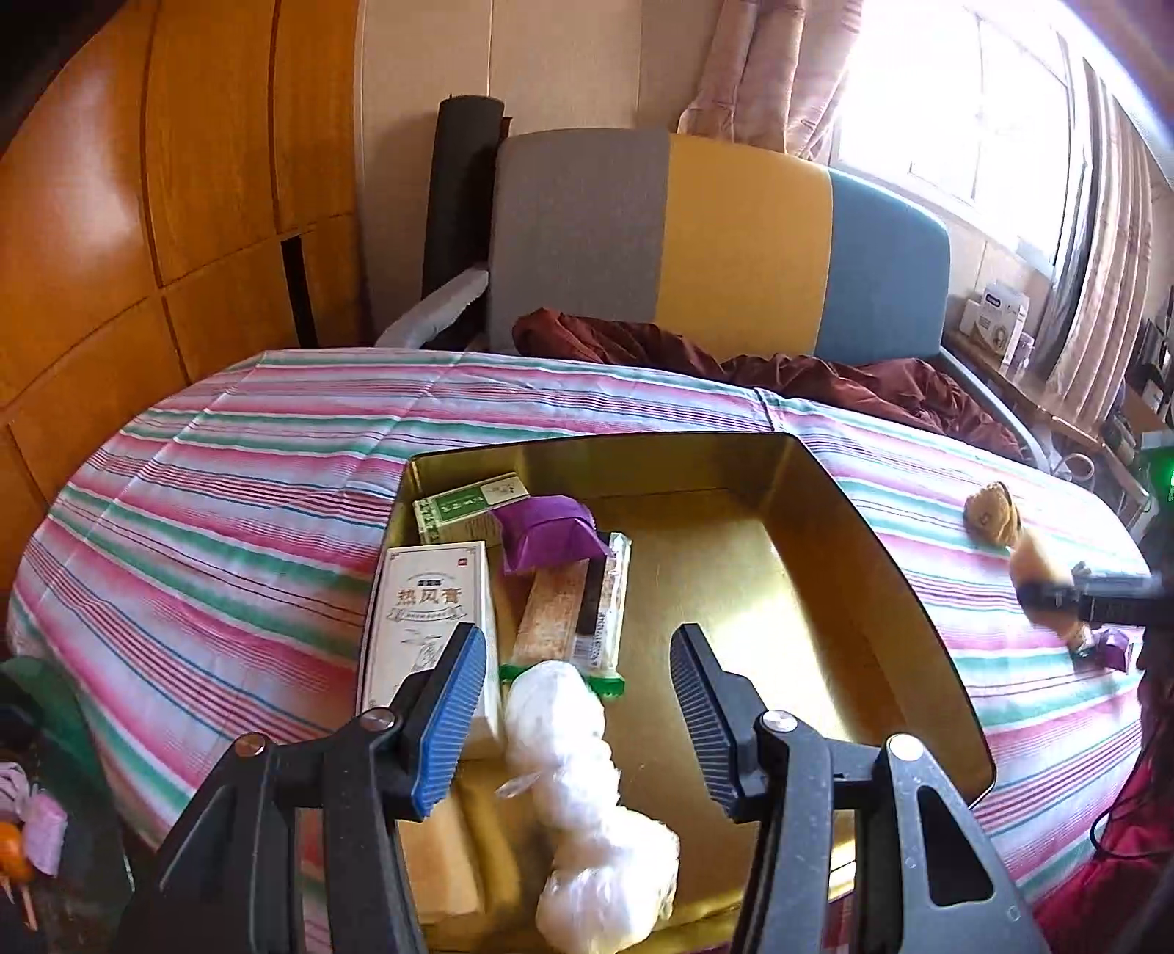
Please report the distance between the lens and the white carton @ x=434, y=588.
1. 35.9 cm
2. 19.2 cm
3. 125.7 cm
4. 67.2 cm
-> 2
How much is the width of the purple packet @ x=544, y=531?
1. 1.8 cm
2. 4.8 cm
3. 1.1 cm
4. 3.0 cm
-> 2
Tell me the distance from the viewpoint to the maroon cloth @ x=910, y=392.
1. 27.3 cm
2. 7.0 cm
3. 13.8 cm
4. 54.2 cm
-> 4
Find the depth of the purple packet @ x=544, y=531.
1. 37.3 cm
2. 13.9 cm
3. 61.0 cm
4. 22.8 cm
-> 4
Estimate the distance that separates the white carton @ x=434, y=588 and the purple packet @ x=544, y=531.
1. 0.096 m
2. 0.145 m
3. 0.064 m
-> 3
